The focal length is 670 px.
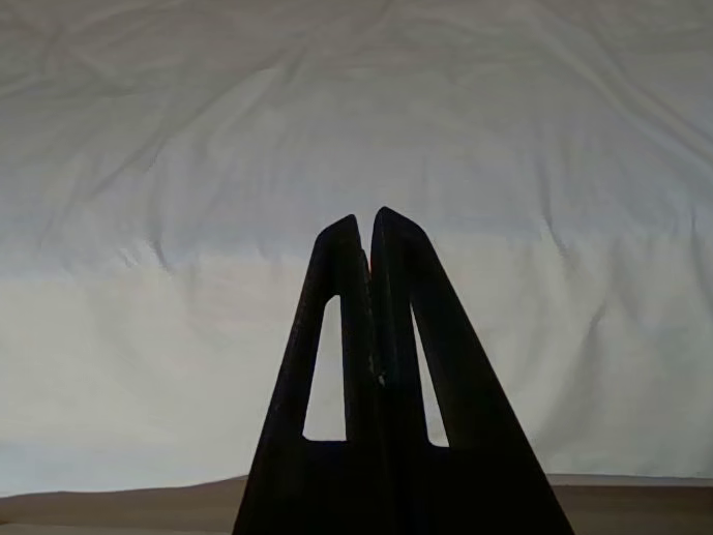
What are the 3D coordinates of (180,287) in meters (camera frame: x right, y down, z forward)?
(-0.108, 0.012, 0.403)

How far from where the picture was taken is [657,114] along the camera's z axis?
15.90 inches

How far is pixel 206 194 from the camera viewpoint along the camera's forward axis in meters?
0.408

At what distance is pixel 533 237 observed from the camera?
15.07 inches

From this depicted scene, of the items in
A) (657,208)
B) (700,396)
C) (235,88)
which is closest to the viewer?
(657,208)

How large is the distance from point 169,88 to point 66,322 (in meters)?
0.180

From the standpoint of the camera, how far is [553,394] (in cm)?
41.9

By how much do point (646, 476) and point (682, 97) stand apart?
0.248m

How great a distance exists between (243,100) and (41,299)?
0.601 ft

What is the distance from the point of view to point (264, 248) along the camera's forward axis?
39.4 centimetres

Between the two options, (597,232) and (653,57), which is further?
(653,57)

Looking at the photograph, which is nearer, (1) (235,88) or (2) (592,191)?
(2) (592,191)

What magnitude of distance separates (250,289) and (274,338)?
35 mm

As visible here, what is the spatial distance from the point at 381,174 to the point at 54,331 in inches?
9.21

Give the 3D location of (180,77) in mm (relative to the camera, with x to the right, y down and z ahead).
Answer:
(-129, -139, 482)

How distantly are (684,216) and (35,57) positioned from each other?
49.7 cm

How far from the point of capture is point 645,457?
448 millimetres

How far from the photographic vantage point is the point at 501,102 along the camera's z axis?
0.424 meters

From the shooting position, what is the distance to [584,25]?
1.548 feet

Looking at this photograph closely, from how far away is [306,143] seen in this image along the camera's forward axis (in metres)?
0.418

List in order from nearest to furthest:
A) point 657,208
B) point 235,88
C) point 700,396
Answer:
point 657,208 < point 700,396 < point 235,88

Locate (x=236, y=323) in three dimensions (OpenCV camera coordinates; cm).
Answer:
(-7.5, 3.4, 41.0)

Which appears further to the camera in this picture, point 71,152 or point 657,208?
point 71,152
